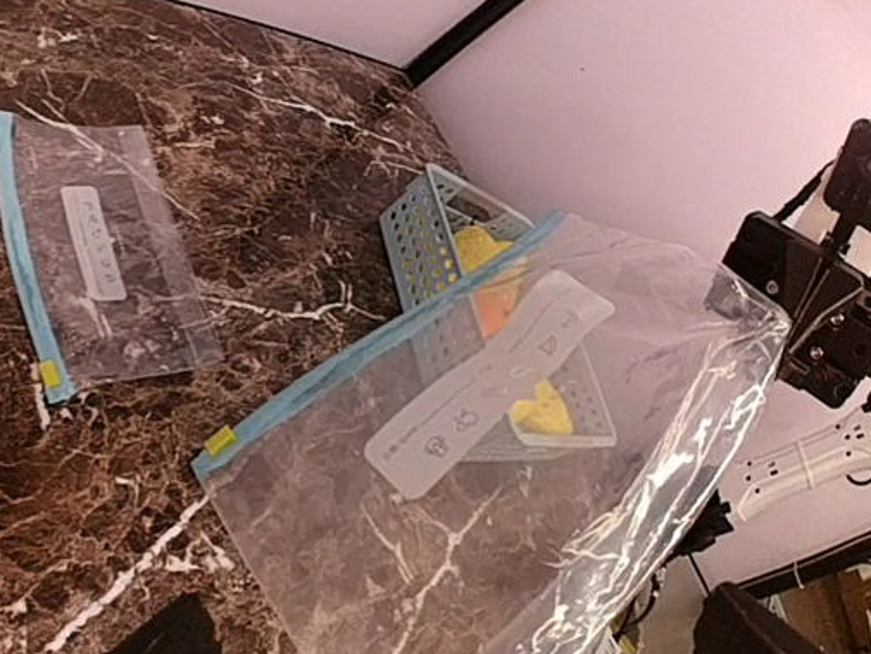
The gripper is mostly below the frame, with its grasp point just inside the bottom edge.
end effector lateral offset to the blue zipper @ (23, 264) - left 0.25m
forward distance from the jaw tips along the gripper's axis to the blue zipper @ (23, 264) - 0.21m
